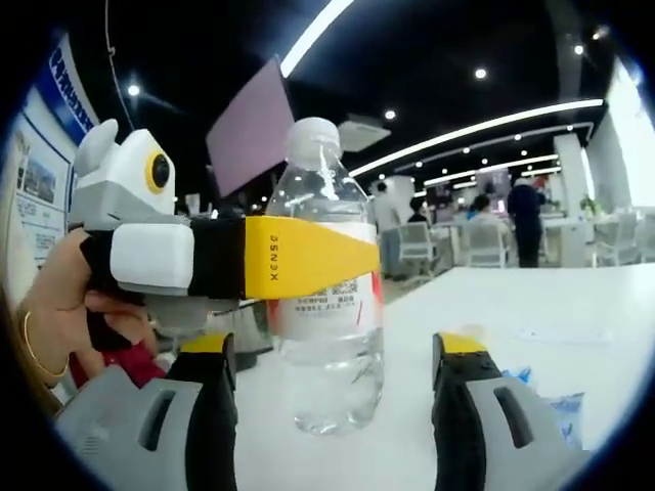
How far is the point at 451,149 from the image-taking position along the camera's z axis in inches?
167.22

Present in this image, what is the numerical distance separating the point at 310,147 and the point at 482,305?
2.232ft

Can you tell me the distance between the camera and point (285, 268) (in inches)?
2.65

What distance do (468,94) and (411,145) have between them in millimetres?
1793

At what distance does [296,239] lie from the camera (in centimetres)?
7.0

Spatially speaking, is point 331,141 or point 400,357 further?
point 400,357

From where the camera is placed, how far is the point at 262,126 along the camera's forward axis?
58.8cm

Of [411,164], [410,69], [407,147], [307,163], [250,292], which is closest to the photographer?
[250,292]

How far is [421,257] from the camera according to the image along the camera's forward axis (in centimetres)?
273.1

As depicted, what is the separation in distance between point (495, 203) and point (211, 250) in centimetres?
346.6

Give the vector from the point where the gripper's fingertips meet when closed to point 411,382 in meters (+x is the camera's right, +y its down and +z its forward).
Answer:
(0.132, 0.199, 0.185)

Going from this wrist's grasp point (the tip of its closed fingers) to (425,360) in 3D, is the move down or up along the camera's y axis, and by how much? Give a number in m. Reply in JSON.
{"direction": "down", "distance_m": 0.190}

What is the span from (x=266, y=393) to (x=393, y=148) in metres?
4.75

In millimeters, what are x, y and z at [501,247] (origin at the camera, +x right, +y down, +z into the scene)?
(1826, 62, 1816)

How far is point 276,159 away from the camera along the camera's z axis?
595 mm

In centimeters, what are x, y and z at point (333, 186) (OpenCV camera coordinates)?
(0.0, -2.5, 9.8)

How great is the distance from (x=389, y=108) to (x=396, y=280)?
2843mm

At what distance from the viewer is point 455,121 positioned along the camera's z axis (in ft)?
10.21

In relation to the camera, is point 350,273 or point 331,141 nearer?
point 350,273

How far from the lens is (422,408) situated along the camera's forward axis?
0.24 metres

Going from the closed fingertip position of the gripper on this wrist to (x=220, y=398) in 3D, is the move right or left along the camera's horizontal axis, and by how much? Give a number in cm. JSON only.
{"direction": "left", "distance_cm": 5.3}

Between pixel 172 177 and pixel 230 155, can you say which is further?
pixel 230 155

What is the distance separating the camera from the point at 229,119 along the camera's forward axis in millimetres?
678

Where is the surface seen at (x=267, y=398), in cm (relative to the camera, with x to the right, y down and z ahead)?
(-12.1, 29.4, 31.5)

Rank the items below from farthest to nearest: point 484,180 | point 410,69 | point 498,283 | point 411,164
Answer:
1. point 411,164
2. point 484,180
3. point 410,69
4. point 498,283

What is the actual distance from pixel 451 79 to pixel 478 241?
2.25 metres

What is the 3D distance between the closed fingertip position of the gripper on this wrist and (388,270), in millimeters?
3691
